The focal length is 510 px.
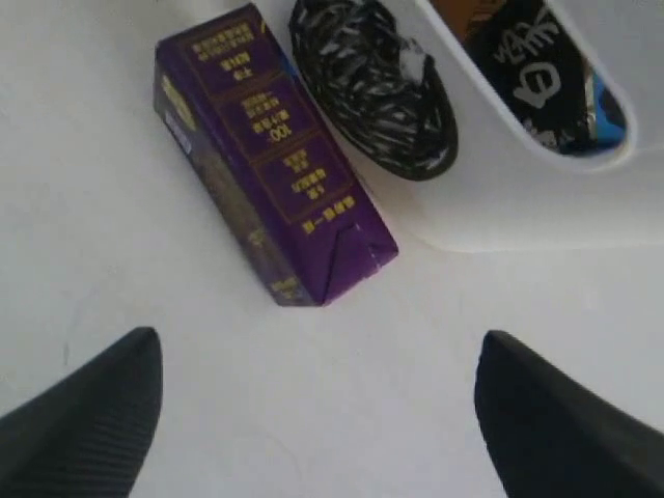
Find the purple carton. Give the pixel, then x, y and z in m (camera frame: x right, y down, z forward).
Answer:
(275, 157), at (-0.016, -0.020, 0.149)

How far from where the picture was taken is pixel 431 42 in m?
0.126

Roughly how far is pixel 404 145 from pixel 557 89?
0.073m

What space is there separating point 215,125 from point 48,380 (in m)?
0.096

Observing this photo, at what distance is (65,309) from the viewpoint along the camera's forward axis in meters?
0.166

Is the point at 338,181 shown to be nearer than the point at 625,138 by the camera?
No

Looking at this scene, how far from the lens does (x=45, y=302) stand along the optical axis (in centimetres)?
16.5

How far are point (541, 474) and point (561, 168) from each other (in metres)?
0.069

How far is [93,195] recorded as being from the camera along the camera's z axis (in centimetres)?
17.5

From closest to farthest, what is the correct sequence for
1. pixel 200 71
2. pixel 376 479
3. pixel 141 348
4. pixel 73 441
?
1. pixel 73 441
2. pixel 141 348
3. pixel 200 71
4. pixel 376 479

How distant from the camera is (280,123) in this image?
15.1cm

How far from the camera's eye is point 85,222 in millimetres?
173

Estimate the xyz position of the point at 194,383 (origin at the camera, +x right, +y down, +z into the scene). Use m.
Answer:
(-0.047, 0.054, 0.176)

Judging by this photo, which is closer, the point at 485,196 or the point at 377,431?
the point at 485,196

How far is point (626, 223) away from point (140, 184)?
5.92 inches

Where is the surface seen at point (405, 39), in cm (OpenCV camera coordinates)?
(1.9, -4.8, 13.2)

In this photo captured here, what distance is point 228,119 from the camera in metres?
0.147

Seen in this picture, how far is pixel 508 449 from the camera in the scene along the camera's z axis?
92 mm
